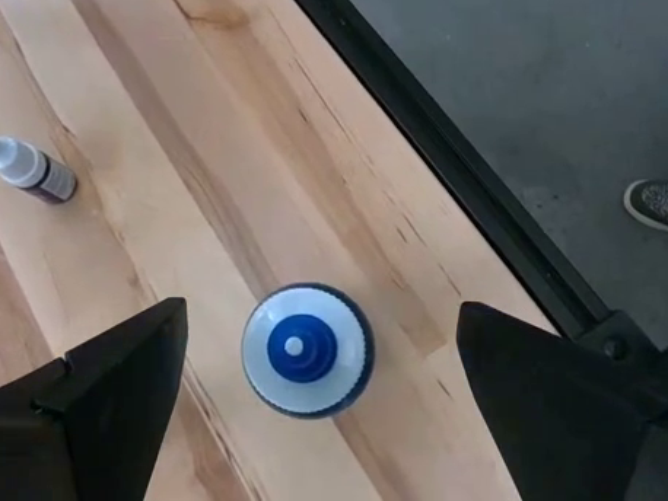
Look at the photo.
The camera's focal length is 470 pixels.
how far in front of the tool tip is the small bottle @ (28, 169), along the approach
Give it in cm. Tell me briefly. Something like 9.6 cm.
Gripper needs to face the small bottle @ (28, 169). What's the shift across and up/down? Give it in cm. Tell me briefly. The offset is 11.8 cm to the left and 1.8 cm up.
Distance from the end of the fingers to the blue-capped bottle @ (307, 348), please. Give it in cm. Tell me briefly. Around 1.5 cm to the blue-capped bottle @ (307, 348).
